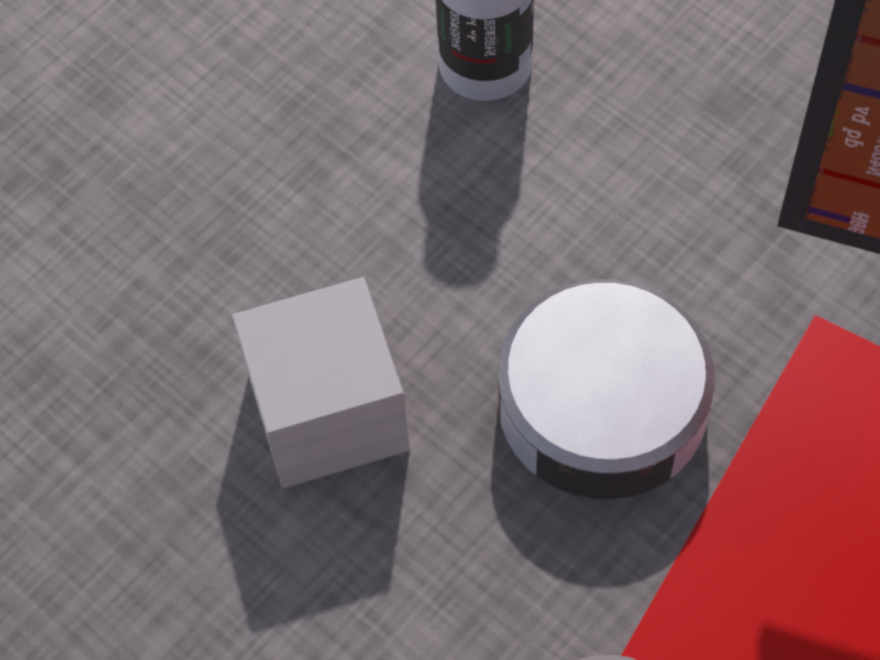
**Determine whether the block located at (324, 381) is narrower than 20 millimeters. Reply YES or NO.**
NO

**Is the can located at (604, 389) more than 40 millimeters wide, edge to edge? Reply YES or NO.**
YES

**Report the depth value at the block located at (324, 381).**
around 697 millimeters

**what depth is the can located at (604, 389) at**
around 713 millimeters

